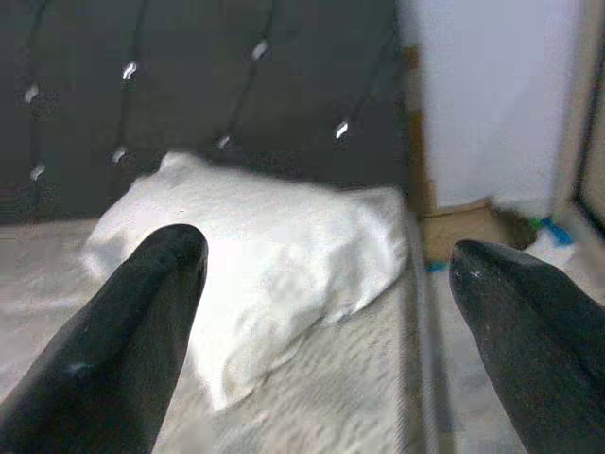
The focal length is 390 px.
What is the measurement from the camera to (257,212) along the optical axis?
0.577 metres

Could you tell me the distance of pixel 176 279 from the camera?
0.080 meters

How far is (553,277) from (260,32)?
767 mm

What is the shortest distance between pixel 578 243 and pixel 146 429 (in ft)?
4.257

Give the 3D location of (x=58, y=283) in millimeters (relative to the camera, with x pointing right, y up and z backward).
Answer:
(-511, -114, -784)

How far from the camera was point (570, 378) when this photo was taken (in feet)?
0.201

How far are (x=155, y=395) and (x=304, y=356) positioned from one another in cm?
46.7

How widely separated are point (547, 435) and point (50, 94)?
1043 millimetres

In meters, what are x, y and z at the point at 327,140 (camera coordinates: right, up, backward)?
(0.043, 0.185, -0.821)

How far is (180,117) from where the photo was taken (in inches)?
32.89

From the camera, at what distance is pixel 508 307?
0.077 m

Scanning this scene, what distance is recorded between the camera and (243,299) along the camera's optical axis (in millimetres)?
493

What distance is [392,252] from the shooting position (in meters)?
0.568

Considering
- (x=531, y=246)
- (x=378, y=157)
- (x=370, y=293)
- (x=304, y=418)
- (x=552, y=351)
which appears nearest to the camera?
(x=552, y=351)

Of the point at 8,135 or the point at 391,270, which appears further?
the point at 8,135

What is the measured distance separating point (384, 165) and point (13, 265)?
0.873 meters

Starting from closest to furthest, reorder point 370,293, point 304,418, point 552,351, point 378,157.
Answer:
point 552,351
point 304,418
point 370,293
point 378,157

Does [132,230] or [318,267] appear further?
[132,230]

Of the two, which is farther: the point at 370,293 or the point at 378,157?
the point at 378,157

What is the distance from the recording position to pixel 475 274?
0.091 m

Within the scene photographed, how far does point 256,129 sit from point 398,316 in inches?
19.60

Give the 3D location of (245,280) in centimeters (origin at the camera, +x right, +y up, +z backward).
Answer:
(-8.1, -6.9, -50.4)

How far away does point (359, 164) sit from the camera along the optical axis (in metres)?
0.838
